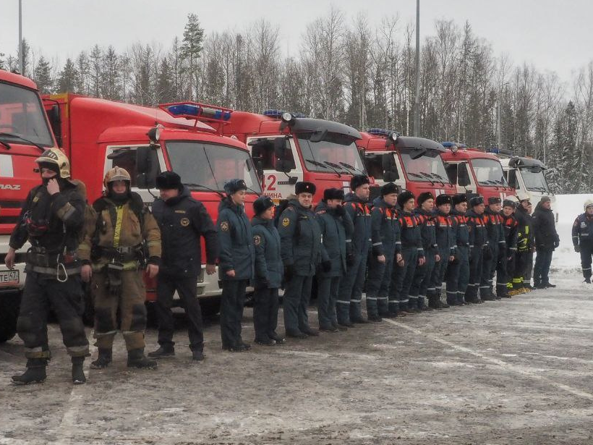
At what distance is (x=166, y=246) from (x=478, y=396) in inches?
135

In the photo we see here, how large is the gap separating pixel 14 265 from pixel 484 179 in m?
13.5

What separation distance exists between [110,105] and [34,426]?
19.2 ft

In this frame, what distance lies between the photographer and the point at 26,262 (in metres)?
6.86

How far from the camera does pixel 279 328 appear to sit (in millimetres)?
10515

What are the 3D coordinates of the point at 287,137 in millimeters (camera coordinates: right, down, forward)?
(-146, -1392, 12538)

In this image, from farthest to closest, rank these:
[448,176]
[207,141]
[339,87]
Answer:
[339,87] → [448,176] → [207,141]

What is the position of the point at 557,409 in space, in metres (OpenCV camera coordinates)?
(2.01, 1.44, 5.87)

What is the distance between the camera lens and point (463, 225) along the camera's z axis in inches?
510

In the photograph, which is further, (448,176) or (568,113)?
(568,113)

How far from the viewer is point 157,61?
56338 millimetres

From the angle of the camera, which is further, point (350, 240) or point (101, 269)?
point (350, 240)

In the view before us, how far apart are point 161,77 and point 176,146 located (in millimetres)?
43167

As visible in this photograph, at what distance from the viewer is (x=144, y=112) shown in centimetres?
1056

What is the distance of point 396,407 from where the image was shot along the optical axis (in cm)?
591

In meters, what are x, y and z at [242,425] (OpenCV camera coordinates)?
(-0.38, 1.42, 5.38)

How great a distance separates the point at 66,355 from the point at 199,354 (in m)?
1.50

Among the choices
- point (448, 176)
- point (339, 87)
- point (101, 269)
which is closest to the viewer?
point (101, 269)

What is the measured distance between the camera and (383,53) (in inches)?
1953

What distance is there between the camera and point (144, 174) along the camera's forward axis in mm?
9545

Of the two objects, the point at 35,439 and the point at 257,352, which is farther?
the point at 257,352

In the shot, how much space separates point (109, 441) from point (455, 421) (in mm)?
2425

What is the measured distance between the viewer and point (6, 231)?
755cm
